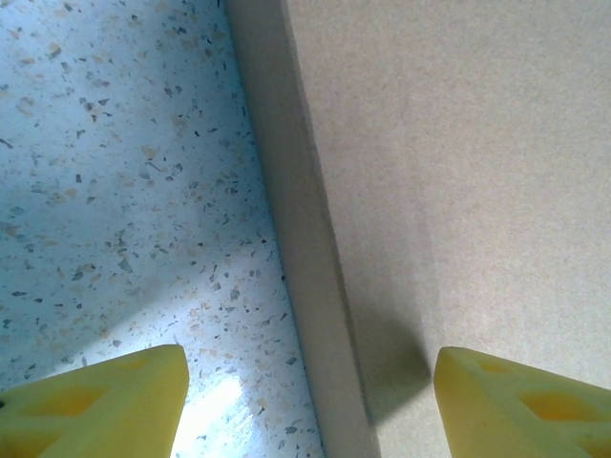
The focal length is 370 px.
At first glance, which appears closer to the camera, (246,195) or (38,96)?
(38,96)

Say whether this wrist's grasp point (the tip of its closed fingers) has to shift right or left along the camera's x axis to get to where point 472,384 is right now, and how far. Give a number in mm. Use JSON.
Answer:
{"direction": "right", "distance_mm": 32}

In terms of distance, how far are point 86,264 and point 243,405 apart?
7.0 centimetres

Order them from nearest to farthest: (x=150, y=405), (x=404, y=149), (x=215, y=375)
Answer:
(x=150, y=405), (x=404, y=149), (x=215, y=375)

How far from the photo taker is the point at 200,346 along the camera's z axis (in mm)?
120

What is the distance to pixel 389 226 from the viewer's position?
9.3cm

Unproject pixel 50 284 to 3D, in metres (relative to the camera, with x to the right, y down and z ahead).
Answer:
(-0.068, 0.015, 0.098)

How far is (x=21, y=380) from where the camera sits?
0.10 meters

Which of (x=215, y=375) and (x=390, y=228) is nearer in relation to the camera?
(x=390, y=228)

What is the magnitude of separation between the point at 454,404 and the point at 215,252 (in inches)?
3.18

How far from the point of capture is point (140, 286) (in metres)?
0.11

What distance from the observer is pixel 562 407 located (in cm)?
6.7

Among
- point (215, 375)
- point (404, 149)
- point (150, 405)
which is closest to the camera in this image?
point (150, 405)

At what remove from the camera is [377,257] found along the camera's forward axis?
91 millimetres

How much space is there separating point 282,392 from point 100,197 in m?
0.09

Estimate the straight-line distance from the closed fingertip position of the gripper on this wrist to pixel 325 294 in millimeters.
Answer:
18

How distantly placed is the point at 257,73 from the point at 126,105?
0.04 meters

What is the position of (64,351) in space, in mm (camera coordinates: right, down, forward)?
(-66, 34, 101)

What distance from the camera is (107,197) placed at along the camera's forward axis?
10.5cm

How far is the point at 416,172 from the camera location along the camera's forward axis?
0.10 metres

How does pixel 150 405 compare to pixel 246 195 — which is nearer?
pixel 150 405

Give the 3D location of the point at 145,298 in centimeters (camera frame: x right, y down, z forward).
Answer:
(-4.8, 2.1, 11.1)

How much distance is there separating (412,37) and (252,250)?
80 millimetres

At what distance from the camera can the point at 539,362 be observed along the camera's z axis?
0.12 meters

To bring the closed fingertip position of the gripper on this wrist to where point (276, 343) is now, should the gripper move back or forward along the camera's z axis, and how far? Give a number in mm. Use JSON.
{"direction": "forward", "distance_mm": 42}

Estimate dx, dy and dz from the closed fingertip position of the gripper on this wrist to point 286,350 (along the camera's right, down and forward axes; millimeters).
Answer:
(-8, 11, 44)

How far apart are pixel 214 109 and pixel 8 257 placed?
0.07m
